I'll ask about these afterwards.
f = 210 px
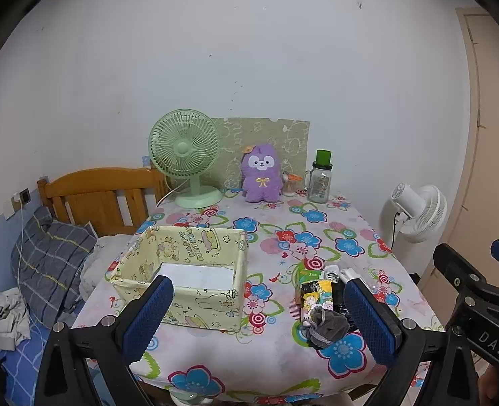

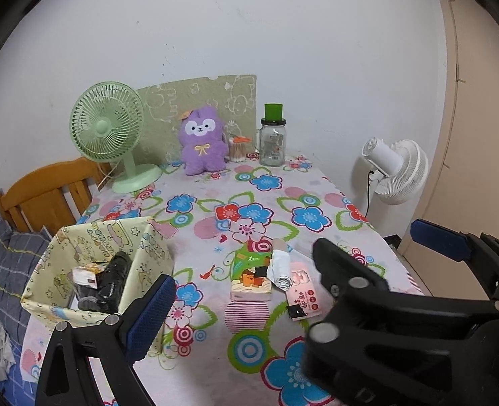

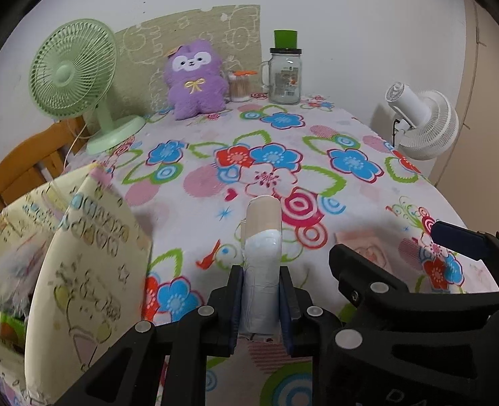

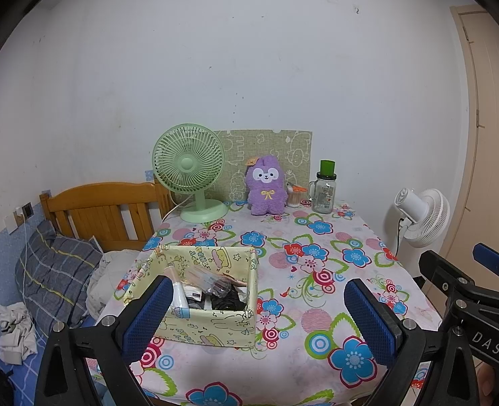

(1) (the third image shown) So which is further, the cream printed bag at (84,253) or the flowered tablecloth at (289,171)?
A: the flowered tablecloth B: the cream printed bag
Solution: A
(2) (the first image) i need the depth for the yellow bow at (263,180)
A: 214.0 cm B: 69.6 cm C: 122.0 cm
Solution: B
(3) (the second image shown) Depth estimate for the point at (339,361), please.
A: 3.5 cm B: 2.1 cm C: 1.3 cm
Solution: A
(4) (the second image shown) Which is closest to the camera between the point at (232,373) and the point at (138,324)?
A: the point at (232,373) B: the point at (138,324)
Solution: B
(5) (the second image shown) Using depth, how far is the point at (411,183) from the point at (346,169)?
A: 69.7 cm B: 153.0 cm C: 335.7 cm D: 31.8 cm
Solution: D
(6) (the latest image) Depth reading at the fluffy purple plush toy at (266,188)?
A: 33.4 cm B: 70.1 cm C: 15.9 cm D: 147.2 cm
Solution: B
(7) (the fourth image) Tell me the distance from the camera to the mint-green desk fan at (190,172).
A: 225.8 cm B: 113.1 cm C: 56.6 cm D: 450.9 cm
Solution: C
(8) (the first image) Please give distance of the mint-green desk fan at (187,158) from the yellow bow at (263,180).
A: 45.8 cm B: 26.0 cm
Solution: B
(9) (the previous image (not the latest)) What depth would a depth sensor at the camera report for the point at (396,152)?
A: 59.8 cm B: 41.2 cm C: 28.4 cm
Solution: C
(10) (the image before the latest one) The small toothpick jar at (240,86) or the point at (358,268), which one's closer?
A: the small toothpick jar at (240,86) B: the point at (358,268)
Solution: B
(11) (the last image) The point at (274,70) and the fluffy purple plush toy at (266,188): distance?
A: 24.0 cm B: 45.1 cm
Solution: B
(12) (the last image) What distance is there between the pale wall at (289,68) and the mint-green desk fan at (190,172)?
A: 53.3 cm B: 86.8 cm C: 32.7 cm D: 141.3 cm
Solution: A
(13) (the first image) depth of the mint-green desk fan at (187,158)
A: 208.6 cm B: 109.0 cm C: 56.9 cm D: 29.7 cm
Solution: C
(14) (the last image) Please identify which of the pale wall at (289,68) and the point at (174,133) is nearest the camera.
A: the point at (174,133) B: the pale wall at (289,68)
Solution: A
